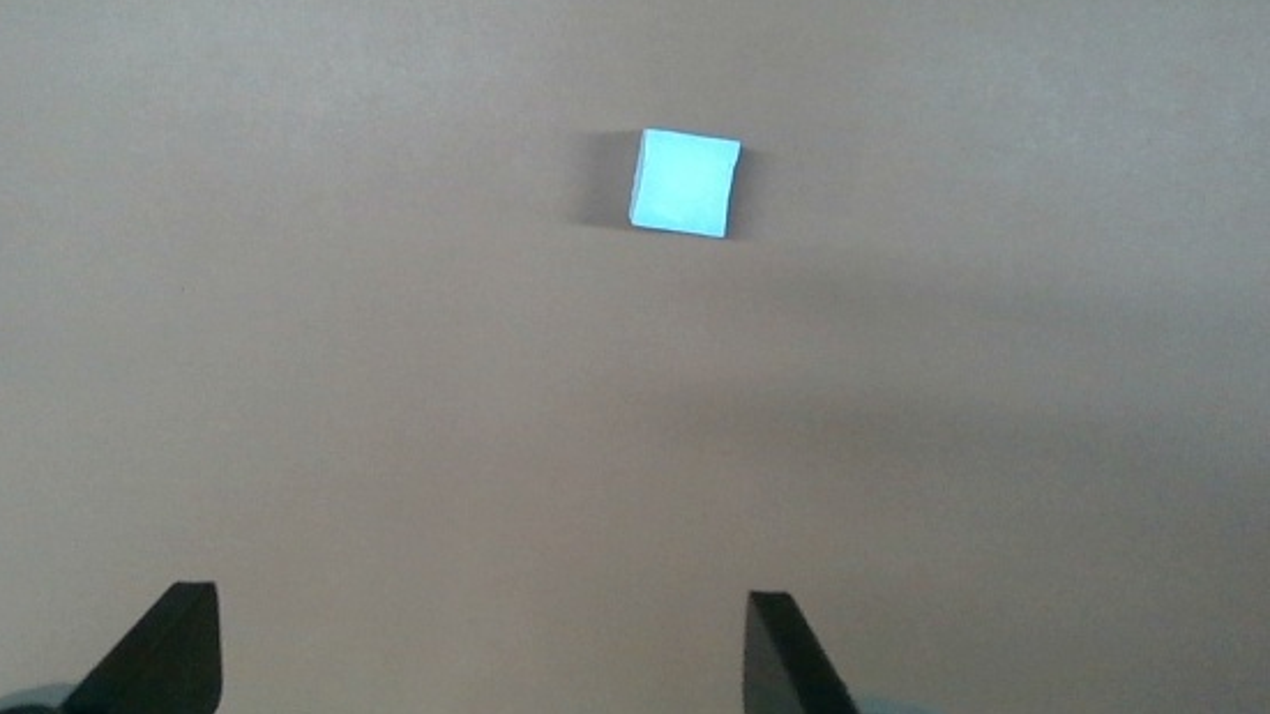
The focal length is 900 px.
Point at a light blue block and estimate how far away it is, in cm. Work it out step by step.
Location: (683, 173)
Endpoints: (676, 230), (691, 137)
Size in the image = √((691 − 676)² + (230 − 137)²) = 94 px
True size ≈ 6.0 cm
Depth = focal length × true size / size in the image = 900 × 6.0 / 94 = 57.4 cm
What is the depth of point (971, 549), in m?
0.647
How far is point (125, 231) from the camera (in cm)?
65.1
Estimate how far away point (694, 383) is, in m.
0.643
